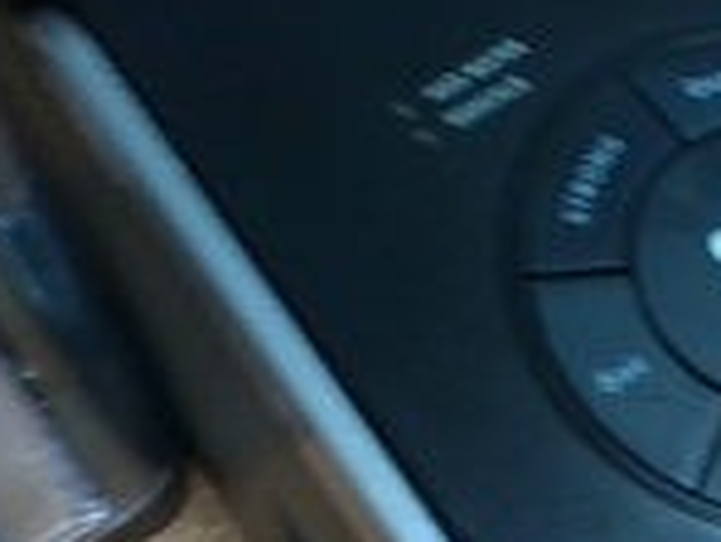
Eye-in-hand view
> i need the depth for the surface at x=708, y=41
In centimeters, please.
Estimated at 19.4 centimeters.
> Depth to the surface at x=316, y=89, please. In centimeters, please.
That's 19.4 centimeters.
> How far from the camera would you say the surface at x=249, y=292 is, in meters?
I'd estimate 0.183 meters.
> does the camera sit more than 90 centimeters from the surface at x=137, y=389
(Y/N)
N
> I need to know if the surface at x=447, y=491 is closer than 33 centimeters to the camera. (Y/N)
Y
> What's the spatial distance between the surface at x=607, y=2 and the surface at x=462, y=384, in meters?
Roughly 0.058 meters.
